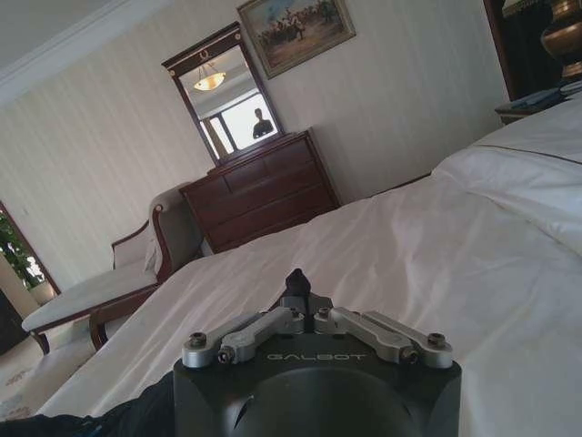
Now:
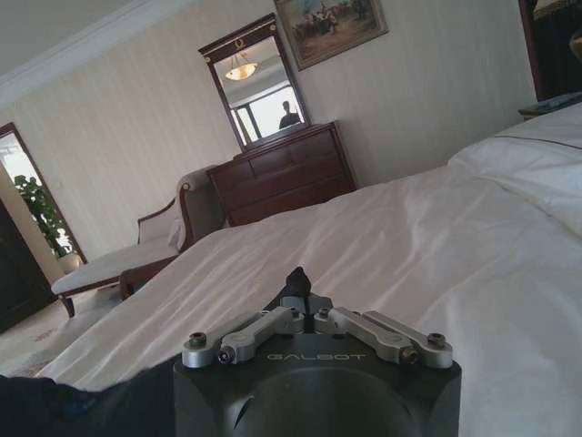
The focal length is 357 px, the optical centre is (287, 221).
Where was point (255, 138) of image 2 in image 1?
[229, 150]
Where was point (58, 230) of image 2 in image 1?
[28, 259]
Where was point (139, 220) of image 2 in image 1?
[113, 244]
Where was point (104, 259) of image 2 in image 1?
[78, 289]
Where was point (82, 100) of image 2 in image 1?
[41, 122]
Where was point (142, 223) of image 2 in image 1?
[116, 247]
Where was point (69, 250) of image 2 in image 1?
[42, 279]
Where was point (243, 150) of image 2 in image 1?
[216, 165]
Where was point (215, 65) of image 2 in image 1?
[181, 77]
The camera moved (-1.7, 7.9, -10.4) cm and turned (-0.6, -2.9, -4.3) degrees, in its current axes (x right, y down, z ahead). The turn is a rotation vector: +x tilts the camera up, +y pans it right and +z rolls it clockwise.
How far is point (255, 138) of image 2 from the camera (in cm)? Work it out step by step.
Same point in image 1: (229, 150)
Lens distortion: small
Without the rotation = (229, 150) rotated by (0.6, 2.9, 4.3) degrees = (253, 143)
Parallax in y = 143 - 138 = 5 px, too small to triangulate
Estimated depth ≈ 335.3 cm
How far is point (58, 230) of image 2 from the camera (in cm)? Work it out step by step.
Same point in image 1: (28, 259)
Lens distortion: small
Without the rotation = (28, 259) rotated by (0.6, 2.9, 4.3) degrees = (53, 236)
Parallax in y = 236 - 230 = 6 px, too small to triangulate
Estimated depth ≈ 442.6 cm
